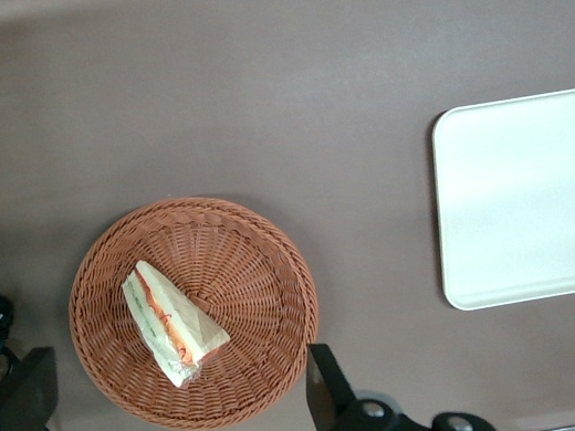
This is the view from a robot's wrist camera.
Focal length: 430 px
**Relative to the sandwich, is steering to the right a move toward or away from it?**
Away from

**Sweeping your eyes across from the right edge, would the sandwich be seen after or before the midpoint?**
After

